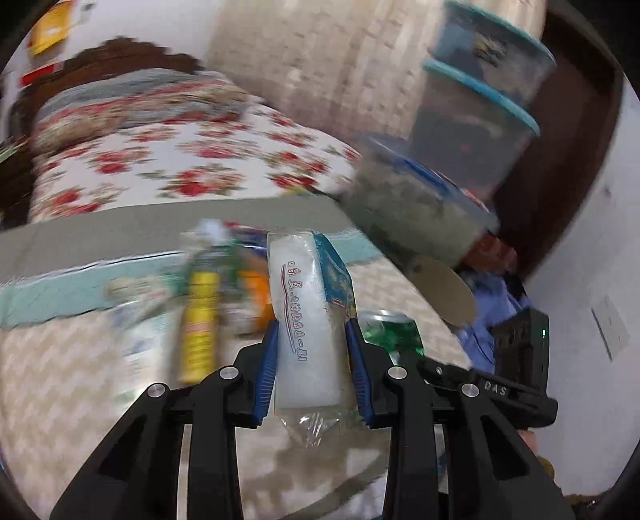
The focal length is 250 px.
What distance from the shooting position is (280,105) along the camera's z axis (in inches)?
56.58

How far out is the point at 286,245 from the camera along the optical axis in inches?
5.35

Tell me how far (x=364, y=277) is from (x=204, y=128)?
1.16m

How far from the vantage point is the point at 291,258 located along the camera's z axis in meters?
0.13

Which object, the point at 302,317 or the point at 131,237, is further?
the point at 131,237

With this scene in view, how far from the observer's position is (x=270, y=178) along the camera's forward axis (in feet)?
2.49

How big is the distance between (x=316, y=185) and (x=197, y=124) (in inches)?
32.92

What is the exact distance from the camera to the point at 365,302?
390mm

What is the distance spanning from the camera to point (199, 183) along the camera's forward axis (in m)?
0.63

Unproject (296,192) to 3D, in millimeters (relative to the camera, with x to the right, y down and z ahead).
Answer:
(-47, -207, 641)

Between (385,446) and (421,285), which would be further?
(421,285)

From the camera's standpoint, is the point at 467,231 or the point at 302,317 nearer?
the point at 302,317

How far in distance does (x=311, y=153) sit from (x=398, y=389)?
1169 mm

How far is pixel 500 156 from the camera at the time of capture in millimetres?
458

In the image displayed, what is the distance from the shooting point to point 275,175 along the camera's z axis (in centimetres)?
78.8

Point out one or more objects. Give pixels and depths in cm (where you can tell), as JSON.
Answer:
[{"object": "checkered bedcover", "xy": [60, 380]}, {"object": "white plastic packet", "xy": [306, 320], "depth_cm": 11.4}]

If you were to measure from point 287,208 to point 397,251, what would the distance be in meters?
0.36

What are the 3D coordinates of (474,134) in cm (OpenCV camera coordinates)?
(42.5, -35.4, 47.3)
